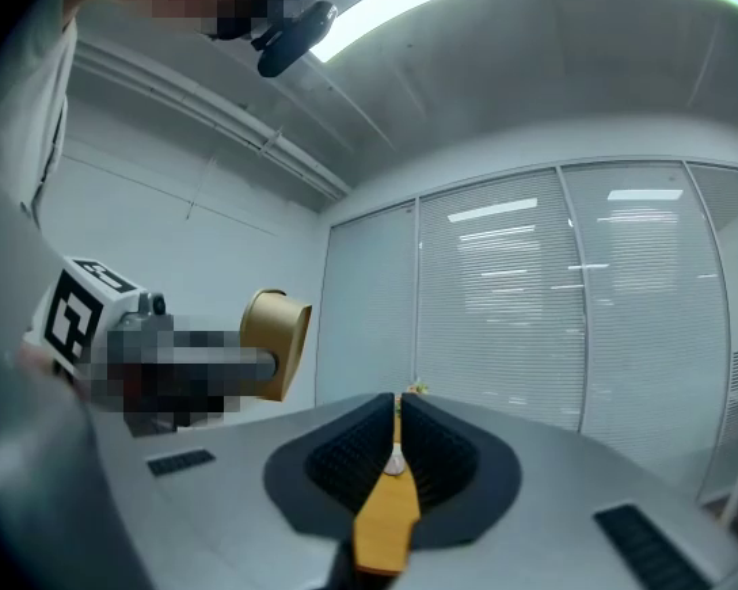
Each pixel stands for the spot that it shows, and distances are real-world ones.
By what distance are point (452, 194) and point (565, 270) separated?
89.8 centimetres

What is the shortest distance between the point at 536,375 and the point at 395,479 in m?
0.88

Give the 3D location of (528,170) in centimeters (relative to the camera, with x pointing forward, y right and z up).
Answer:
(95.2, 99.4, 80.5)

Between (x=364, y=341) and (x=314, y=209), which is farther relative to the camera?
(x=314, y=209)

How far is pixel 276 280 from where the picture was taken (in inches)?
71.10

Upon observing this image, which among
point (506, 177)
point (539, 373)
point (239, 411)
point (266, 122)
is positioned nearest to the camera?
point (539, 373)

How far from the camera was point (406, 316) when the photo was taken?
138.3 centimetres

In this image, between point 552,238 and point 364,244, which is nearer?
point 552,238

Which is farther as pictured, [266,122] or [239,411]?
[266,122]

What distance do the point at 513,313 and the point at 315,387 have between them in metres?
1.78

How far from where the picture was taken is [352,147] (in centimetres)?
200.8

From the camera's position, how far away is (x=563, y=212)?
0.83m

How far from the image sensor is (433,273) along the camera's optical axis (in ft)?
4.32

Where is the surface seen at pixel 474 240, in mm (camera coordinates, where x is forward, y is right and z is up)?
(1171, 661, 347)

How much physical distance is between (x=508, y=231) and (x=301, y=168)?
69.52 inches

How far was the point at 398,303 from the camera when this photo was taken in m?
1.44

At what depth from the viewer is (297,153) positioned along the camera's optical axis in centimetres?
152.1

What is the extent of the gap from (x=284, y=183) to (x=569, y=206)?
2.44 metres

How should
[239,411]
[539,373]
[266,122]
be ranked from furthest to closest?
1. [266,122]
2. [239,411]
3. [539,373]

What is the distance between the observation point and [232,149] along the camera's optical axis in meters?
1.58

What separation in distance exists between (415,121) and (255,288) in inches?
85.48

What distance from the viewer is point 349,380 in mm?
1617

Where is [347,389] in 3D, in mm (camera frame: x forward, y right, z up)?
(1615, -184, -783)
